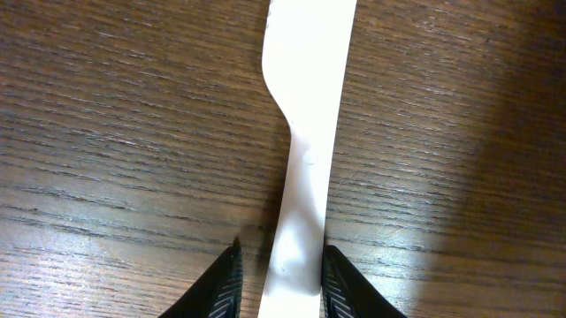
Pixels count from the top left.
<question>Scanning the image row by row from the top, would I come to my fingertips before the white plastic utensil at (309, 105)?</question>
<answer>No.</answer>
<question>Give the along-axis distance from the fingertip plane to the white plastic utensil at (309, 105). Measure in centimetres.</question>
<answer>1.1 centimetres.</answer>
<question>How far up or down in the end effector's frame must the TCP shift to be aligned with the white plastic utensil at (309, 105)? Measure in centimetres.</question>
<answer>Up: 5.0 centimetres.</answer>
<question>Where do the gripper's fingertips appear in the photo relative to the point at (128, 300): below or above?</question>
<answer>Above.</answer>
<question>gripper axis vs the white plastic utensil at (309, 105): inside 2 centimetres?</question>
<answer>No.</answer>
